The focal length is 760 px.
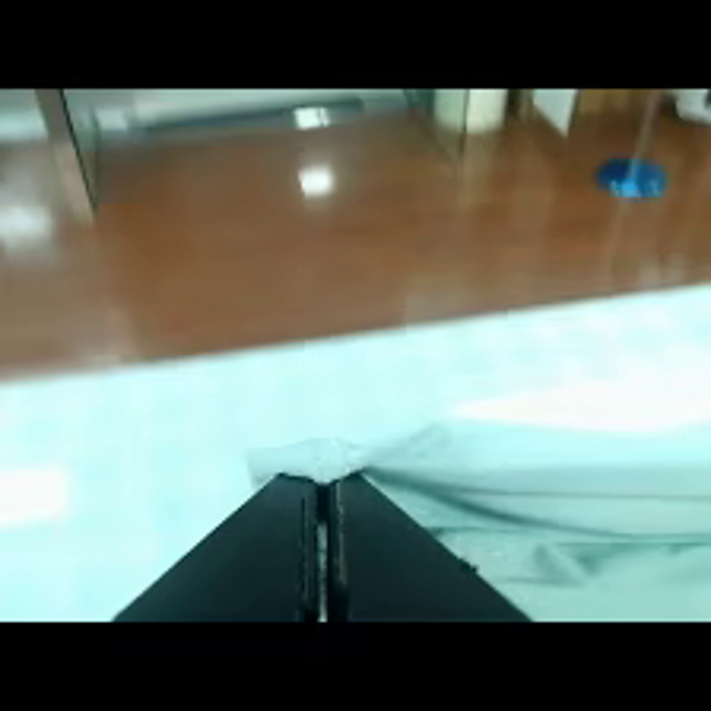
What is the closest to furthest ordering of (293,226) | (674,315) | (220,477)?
(220,477) → (674,315) → (293,226)

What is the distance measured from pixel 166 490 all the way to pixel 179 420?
3.90 inches

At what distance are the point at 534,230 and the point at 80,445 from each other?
0.749 meters

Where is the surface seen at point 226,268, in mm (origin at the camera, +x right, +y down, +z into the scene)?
(-155, -149, 1138)

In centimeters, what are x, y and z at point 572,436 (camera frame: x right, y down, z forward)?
(27.4, 7.8, 86.5)

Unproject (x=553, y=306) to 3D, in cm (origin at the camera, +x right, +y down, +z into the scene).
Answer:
(30.4, -8.4, 104.1)

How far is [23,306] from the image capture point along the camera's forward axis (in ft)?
3.546

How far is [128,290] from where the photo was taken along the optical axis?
1104mm

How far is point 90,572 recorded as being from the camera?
76.4 cm

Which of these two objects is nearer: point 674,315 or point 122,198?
point 674,315

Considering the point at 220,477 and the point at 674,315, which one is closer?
the point at 220,477

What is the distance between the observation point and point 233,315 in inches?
41.73

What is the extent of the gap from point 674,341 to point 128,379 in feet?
2.277

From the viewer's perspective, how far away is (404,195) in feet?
4.164

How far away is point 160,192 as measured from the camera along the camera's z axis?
1295 millimetres

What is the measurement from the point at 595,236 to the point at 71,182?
86.0cm

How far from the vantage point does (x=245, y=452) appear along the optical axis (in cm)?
86.6

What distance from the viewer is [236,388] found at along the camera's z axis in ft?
3.065

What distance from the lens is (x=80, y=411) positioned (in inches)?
36.22

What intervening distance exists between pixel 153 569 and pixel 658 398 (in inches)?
23.97

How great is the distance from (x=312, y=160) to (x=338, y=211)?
0.167m

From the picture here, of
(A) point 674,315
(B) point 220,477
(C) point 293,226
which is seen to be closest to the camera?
(B) point 220,477

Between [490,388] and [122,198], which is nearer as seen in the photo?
[490,388]
